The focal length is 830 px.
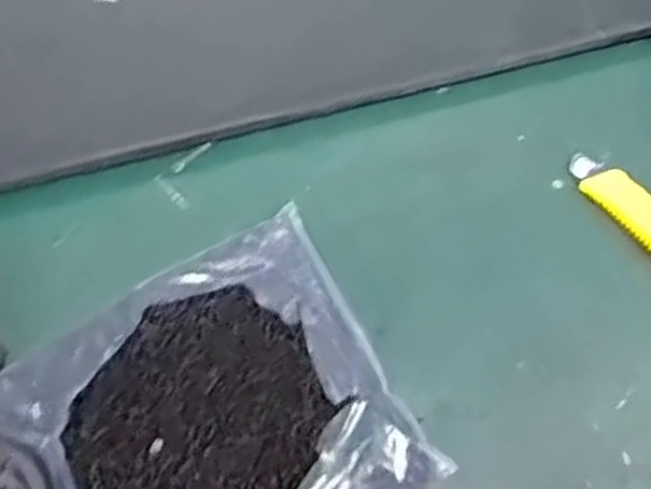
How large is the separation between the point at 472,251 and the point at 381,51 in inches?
7.23

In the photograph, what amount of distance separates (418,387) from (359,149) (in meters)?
0.192

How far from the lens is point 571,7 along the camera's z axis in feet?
2.321

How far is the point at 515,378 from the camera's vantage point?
2.012 feet

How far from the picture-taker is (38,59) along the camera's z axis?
66.7 centimetres

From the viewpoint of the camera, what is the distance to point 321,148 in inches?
26.37

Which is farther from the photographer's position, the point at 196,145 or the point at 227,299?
the point at 196,145

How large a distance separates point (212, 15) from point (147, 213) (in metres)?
0.179

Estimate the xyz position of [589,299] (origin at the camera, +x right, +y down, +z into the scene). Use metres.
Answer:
(0.201, 0.041, 0.633)

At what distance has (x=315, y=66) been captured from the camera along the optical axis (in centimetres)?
68.0

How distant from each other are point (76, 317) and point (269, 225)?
0.485ft

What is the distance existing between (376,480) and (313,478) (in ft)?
0.133

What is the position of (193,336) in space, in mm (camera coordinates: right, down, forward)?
(-88, 59, 584)

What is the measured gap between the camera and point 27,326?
604 mm

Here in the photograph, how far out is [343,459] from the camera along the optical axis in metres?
0.559

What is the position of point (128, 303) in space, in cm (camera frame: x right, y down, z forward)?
(-13.1, 3.7, 58.0)

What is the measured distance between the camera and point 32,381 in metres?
0.563

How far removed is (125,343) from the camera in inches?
22.68

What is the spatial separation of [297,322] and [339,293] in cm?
4.9
